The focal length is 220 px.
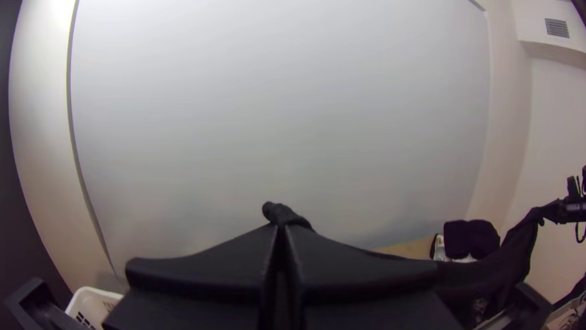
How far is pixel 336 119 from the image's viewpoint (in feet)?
2.226

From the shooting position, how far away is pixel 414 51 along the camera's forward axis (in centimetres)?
66.1

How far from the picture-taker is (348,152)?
2.366 ft

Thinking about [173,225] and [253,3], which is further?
[173,225]

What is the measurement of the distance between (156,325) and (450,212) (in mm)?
1270

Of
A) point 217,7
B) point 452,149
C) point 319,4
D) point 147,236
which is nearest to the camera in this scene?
point 217,7

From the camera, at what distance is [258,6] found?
524 millimetres

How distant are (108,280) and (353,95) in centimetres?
131.3

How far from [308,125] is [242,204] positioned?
322 mm

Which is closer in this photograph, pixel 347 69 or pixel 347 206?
pixel 347 69

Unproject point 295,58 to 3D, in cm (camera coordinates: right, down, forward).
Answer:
(1.2, -30.9, 59.8)

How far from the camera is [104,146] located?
0.539 m

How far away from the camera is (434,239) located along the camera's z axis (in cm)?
80.1

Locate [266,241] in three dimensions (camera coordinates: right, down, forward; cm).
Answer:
(-0.9, 2.6, 7.3)

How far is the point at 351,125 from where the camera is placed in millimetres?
695

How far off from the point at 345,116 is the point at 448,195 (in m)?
0.706

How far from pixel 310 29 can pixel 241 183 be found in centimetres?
51.7

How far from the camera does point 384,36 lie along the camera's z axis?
2.050 ft

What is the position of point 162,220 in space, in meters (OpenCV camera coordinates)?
(-0.444, 0.189, 0.654)

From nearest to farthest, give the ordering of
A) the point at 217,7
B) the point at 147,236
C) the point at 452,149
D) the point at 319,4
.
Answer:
the point at 217,7 → the point at 319,4 → the point at 147,236 → the point at 452,149

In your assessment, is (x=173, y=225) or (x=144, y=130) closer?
(x=144, y=130)

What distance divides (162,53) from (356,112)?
2.042 feet

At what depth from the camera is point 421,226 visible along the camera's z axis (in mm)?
911
